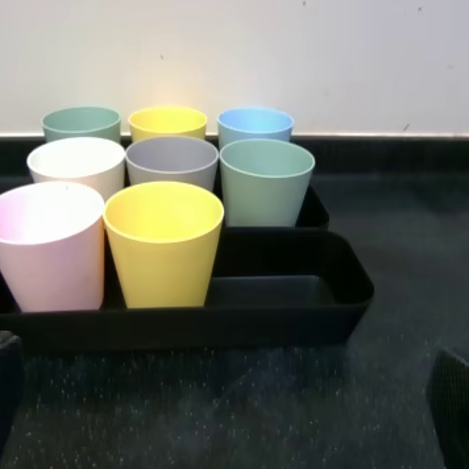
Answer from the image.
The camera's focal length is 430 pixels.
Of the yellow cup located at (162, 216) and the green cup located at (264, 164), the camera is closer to the yellow cup.
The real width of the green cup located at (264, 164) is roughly 0.07 meters.
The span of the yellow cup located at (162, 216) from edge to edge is 0.06 meters.
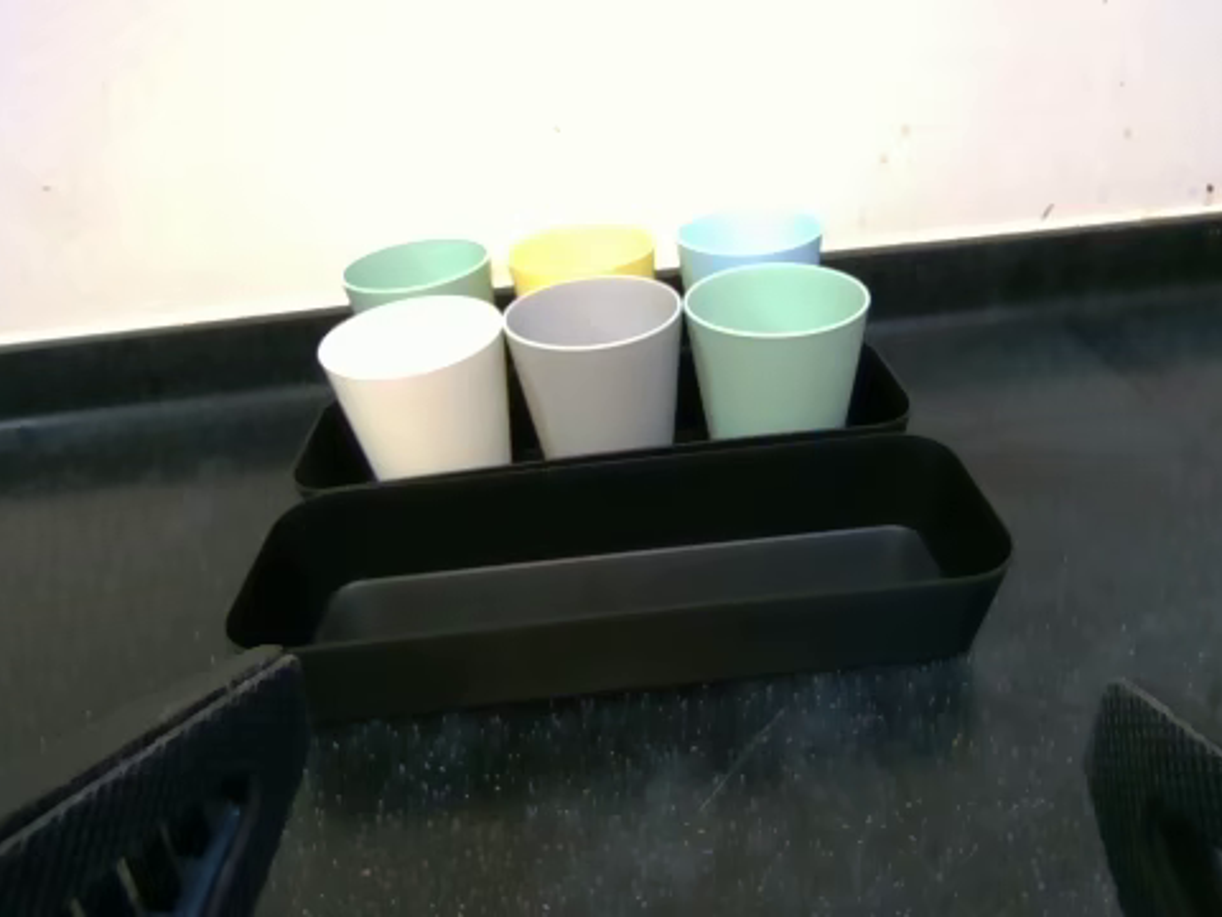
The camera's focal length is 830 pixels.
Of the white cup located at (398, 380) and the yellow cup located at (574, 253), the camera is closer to the white cup.
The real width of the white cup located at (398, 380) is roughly 0.07 meters.
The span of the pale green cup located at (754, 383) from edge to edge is 0.07 meters.
